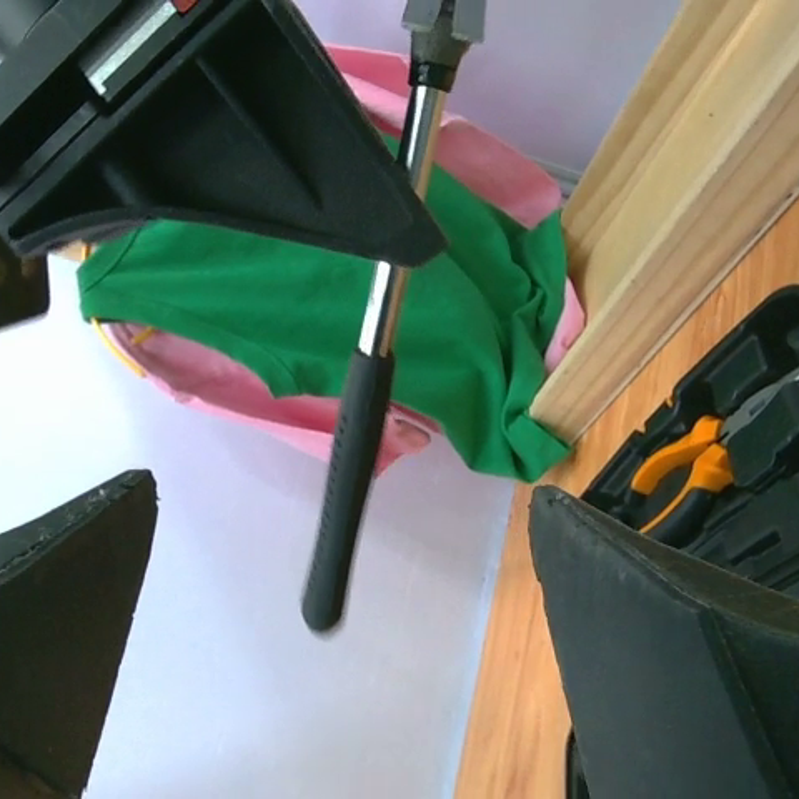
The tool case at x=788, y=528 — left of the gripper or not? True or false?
False.
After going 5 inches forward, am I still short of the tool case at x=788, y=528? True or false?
False.
